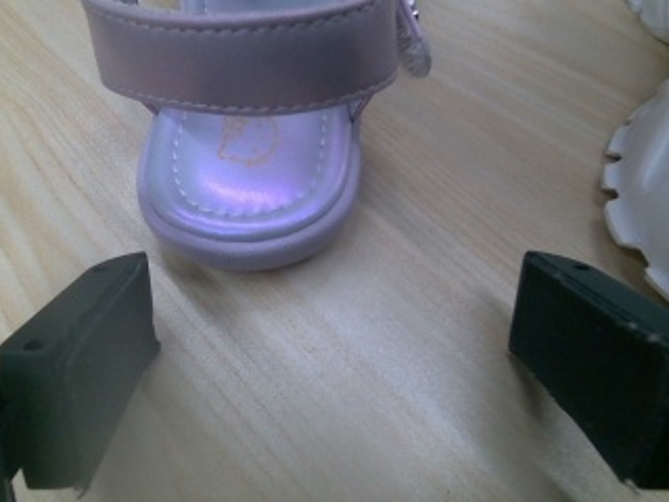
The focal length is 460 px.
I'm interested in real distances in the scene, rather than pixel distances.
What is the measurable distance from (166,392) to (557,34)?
0.535 feet

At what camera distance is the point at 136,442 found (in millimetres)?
88

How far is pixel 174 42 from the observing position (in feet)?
0.214

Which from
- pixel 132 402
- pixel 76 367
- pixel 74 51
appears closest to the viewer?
pixel 76 367

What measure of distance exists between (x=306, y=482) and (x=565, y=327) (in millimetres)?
55

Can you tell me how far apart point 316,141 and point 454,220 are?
0.041 metres

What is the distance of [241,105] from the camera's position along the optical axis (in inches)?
2.82

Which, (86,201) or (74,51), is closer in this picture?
(86,201)

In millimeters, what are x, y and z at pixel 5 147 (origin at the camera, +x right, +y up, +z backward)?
(-95, 30, -122)

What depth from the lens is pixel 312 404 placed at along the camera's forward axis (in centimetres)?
9.5

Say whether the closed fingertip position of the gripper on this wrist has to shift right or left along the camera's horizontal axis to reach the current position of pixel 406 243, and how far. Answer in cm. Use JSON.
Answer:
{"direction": "right", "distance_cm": 2.0}

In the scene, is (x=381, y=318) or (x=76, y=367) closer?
(x=76, y=367)

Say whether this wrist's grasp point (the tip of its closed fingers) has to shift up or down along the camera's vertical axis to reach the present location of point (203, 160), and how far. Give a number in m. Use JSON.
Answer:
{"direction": "up", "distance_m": 0.028}

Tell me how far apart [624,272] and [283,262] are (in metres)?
0.082

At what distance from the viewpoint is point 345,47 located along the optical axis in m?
0.070

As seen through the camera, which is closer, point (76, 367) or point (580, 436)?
point (76, 367)

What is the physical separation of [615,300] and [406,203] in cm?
5.9

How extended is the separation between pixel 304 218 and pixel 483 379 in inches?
2.03

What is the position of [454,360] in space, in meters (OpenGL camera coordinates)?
(0.026, -0.024, -0.102)

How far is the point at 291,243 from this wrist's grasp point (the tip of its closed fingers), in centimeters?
1.8

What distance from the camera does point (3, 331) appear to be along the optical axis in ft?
0.318

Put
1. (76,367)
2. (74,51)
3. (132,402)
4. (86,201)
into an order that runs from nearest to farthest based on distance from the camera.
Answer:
1. (76,367)
2. (132,402)
3. (86,201)
4. (74,51)

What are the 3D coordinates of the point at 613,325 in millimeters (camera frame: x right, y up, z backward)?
(39, -10, -67)

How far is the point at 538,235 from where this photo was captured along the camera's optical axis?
0.391ft

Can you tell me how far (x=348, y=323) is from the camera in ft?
0.342

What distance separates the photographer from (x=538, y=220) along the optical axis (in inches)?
4.77

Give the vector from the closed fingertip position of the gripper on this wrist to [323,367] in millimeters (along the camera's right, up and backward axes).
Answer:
(-1, -19, 14)
